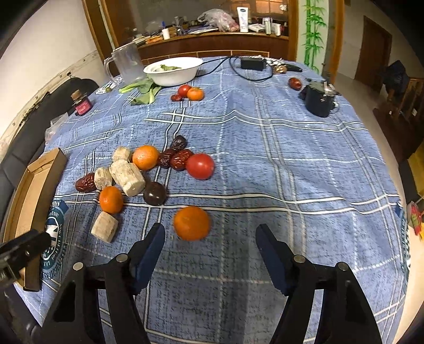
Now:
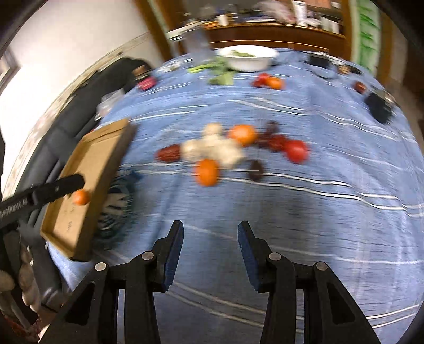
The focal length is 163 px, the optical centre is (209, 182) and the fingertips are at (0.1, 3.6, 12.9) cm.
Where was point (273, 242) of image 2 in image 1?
[178, 269]
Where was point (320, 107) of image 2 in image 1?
[240, 111]
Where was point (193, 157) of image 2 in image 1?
[101, 186]
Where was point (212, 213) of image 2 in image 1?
[118, 241]
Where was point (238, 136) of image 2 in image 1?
[139, 159]
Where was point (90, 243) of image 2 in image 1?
[37, 273]
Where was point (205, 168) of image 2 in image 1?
[106, 196]
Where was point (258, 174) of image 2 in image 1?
[157, 197]
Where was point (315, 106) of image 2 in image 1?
[234, 111]
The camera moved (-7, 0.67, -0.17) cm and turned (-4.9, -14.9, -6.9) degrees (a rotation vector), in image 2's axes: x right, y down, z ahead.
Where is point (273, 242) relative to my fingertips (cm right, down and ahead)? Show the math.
In image 1: (178, 269)
Lens distortion: too large to triangulate
Estimated depth: about 15.1 cm
Right of the camera: about 6.6 cm
Down from the camera: about 6.2 cm
Offset = (right, down, depth) - fingertips = (6.6, 6.2, 15.1) - (0.1, 3.6, 12.9) = (6.5, 2.6, 2.2) cm
Would the fingertips close on that exact spot? no
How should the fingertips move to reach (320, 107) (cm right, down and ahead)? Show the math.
In image 1: (240, 111)
Lens distortion: too large to triangulate
Estimated depth: about 20.8 cm
Right of the camera: about 18.9 cm
Down from the camera: about -12.8 cm
Offset = (right, down, depth) - fingertips = (18.9, -12.8, 20.8) - (0.1, 3.6, 12.9) = (18.8, -16.4, 7.9) cm
Would the fingertips close on that exact spot? no
